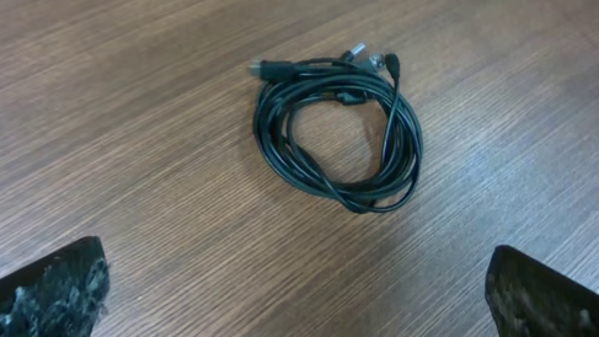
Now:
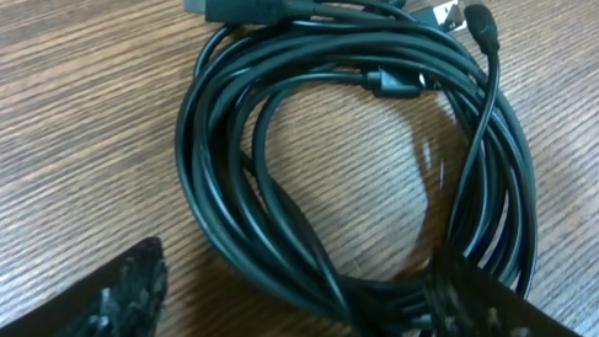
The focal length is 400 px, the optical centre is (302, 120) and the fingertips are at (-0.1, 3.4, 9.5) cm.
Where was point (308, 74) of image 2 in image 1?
[308, 98]
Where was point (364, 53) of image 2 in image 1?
[334, 85]
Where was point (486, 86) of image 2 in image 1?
[394, 93]
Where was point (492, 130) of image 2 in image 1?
[398, 114]
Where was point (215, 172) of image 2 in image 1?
[273, 144]
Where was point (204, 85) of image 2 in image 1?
[262, 107]
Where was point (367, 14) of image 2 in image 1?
[334, 66]
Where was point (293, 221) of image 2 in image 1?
[307, 159]
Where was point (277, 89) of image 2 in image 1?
[294, 106]
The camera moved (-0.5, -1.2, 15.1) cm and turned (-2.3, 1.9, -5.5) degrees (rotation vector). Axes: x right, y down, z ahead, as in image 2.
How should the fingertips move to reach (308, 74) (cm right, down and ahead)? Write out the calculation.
In image 1: (308, 98)
Lens distortion: small
Corrected for the turn = (308, 98) rotated by (2.3, -1.9, 5.5) degrees = (298, 82)
Shift in x = 298 - 308 = -10 px
Pixels from centre = 298 - 302 = -4 px
Depth = (focal length * move right - pixels from centre * move ahead) / shift = (400 * (-0.5) - (-4) * 15.1) / (-10) = (-200 - (-60.4)) / (-10) = -139.6 / (-10) = 14.0 cm
Right of the camera = (x - centre x) * depth / focal length = (308 - 302) * 14.0 / 400 = 0.2 cm
Down from the camera = (y - centre y) * depth / focal length = (74 - 120) * 14.0 / 400 = -1.6 cm
Offset = (right, down, depth) - fingertips = (0.2, -1.6, 14.0) - (-0.1, 3.4, 9.5) = (0.3, -5.0, 4.5) cm
If I closed now, would that point be between the fingertips? no
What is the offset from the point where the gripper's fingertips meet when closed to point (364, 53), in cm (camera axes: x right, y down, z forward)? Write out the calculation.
In image 1: (334, 85)
Lens distortion: small
Corrected for the turn = (334, 85) rotated by (2.3, -1.9, 5.5) degrees = (325, 71)
Shift in x = 325 - 364 = -39 px
Pixels from centre = 325 - 302 = 23 px
Depth = (focal length * move right - pixels from centre * move ahead) / shift = (400 * (-0.5) - 23 * 15.1) / (-39) = (-200 - 347.3) / (-39) = -547.3 / (-39) = 14.0 cm
Right of the camera = (x - centre x) * depth / focal length = (364 - 302) * 14.0 / 400 = 2.2 cm
Down from the camera = (y - centre y) * depth / focal length = (53 - 120) * 14.0 / 400 = -2.3 cm
Offset = (right, down, depth) - fingertips = (2.2, -2.3, 14.0) - (-0.1, 3.4, 9.5) = (2.3, -5.7, 4.5) cm
If I closed now, would that point be between the fingertips? no
